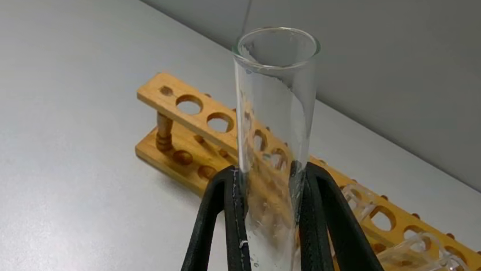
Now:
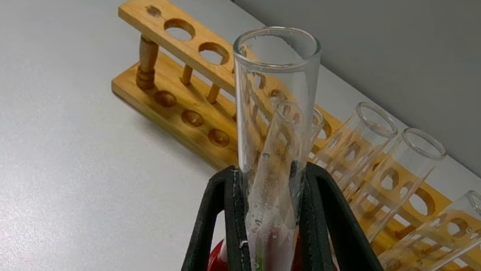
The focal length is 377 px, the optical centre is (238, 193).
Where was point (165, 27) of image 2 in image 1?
[177, 103]
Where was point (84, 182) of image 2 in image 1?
[118, 241]
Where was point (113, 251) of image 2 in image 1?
out of view
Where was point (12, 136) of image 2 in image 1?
[55, 206]
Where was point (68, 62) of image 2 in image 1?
[96, 132]
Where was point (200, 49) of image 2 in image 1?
[208, 119]
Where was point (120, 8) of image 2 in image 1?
[138, 92]
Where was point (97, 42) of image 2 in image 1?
[120, 110]
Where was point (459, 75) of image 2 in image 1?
[454, 106]
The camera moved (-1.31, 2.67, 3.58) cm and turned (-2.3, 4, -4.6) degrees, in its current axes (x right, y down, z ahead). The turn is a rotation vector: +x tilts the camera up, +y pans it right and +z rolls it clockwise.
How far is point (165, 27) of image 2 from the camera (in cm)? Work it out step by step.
Same point in image 1: (177, 103)
Lens distortion: small
Without the rotation = (177, 103) rotated by (2.3, -4, 4.6) degrees = (157, 80)
Shift in y = 80 - 27 = 53 px
Pixels from centre = 80 - 193 = -113 px
Depth = (focal length · move down - pixels from centre · move ahead) / shift = (377 · 2.67 - (-113) · 3.58) / 53 = (1006.59 - (-404.54)) / 53 = 1411.13 / 53 = 26.6 cm
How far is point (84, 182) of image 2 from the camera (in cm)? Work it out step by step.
Same point in image 1: (118, 241)
Lens distortion: small
Without the rotation = (118, 241) rotated by (2.3, -4, 4.6) degrees = (86, 216)
Shift in y = 216 - 182 = 34 px
Pixels from centre = 216 - 193 = 23 px
Depth = (focal length · move down - pixels from centre · move ahead) / shift = (377 · 2.67 - 23 · 3.58) / 34 = (1006.59 - 82.34) / 34 = 924.25 / 34 = 27.2 cm
